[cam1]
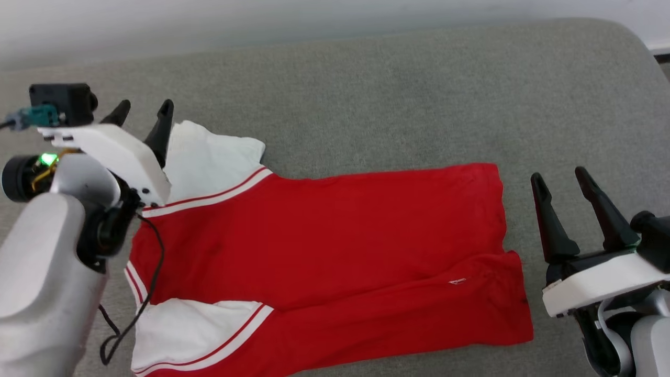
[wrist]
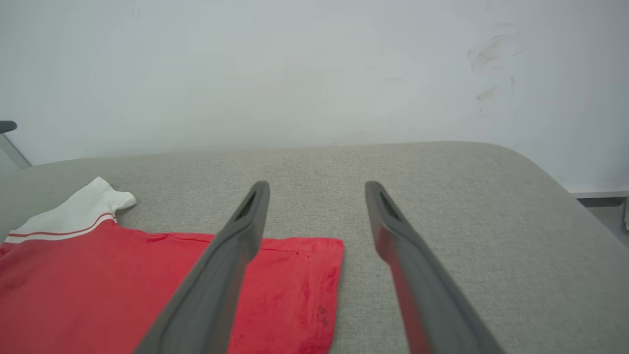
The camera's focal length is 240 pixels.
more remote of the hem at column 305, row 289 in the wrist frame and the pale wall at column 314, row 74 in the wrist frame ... the pale wall
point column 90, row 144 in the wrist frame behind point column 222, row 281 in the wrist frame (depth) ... 637 millimetres
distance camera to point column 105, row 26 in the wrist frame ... 513 millimetres
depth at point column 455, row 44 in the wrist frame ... 482 millimetres
